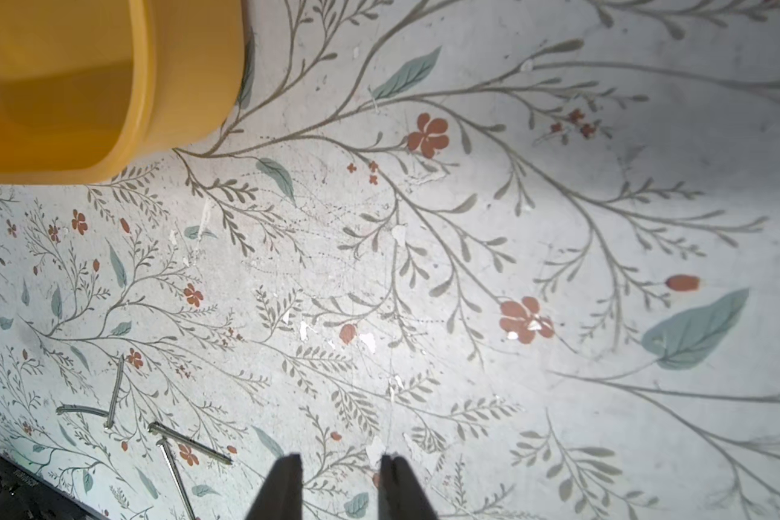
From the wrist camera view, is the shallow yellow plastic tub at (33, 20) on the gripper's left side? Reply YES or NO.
YES

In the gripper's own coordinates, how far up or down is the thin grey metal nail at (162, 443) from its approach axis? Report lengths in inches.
down 6.7 in

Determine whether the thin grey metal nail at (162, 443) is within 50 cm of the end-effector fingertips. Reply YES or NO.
YES

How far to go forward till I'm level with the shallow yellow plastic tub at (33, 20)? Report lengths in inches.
~8.1 in

